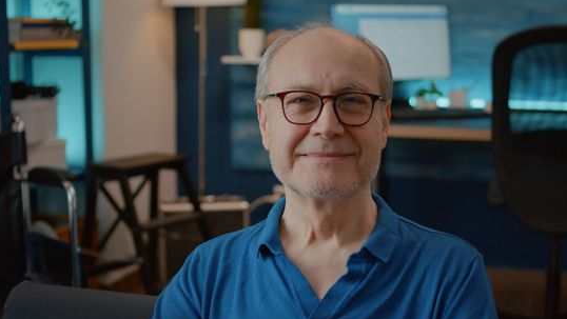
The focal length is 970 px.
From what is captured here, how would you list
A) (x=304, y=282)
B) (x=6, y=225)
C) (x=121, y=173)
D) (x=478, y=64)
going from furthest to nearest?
(x=478, y=64)
(x=121, y=173)
(x=6, y=225)
(x=304, y=282)

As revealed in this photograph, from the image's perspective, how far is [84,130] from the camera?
13.7ft

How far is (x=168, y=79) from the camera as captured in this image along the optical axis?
4.99 meters

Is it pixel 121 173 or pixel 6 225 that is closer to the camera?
pixel 6 225

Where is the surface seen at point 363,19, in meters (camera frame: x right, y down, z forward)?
(0.37, -0.65, 4.51)

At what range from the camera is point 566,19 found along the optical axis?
4440 mm

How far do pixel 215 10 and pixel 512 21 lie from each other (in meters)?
1.49

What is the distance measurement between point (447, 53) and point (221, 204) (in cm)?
128

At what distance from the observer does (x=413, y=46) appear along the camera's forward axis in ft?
14.8

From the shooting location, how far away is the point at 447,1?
4.59 m

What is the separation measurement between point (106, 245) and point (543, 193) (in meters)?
2.03

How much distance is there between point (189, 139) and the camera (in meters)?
5.15

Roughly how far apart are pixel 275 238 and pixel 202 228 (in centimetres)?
284

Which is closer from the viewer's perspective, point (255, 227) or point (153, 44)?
point (255, 227)

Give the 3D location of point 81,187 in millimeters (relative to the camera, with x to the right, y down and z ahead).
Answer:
(-888, 125, 4246)

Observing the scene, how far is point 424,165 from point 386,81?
3.16 meters

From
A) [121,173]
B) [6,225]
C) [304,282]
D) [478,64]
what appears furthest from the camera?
[478,64]

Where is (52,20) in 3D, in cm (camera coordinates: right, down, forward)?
(-92, -55, 384)

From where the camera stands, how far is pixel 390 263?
149cm

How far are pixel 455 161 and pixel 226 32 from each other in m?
1.34

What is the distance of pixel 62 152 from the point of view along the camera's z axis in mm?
3985

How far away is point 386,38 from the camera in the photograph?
177 inches
